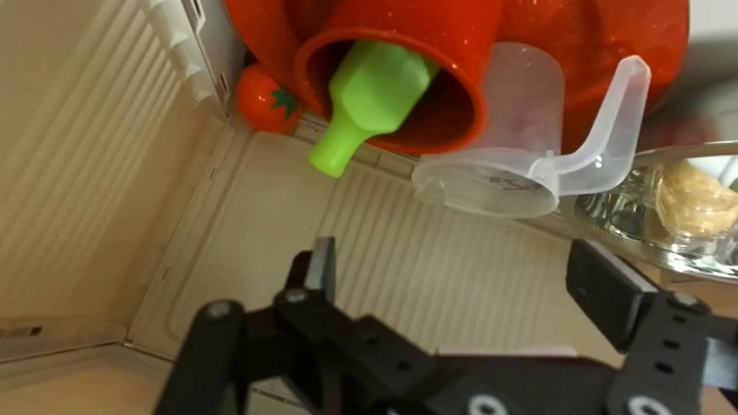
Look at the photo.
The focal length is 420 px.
1. gripper aperture needed for the toy tomato? No need to be exact. Tell me briefly.
It measures about 59 mm.
2. How far is the glassy tray from me, looking through this camera? No need to be exact. Tell me briefly.
The camera is 234 mm from the glassy tray.
3. The toy tomato and the red cup: which is further from the camera? Tell me briefly.
The toy tomato, by depth.
